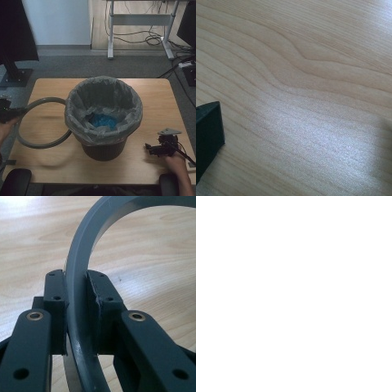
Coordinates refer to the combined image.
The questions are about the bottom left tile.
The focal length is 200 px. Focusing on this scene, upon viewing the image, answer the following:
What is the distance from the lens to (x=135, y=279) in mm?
274

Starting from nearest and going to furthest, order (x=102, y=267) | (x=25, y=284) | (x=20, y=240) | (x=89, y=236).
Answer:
(x=89, y=236)
(x=25, y=284)
(x=20, y=240)
(x=102, y=267)

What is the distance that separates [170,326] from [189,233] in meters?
0.187

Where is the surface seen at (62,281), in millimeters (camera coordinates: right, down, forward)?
(-18, -6, 97)

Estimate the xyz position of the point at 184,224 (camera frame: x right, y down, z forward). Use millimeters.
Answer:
(148, -121, 372)

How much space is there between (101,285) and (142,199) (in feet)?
0.317

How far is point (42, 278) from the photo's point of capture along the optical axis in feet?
0.732

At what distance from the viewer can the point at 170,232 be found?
34.7cm

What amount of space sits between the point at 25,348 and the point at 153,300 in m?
0.231

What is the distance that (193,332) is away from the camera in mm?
270

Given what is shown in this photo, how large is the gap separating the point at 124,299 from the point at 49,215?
156mm

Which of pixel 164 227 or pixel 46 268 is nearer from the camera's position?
pixel 46 268

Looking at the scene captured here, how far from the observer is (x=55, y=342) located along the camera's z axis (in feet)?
0.275

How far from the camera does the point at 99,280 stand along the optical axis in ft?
0.322

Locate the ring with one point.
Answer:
[84, 275]

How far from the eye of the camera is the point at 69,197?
30.2 centimetres

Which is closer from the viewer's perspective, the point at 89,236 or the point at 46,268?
the point at 89,236

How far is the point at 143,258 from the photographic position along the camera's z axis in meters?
0.298
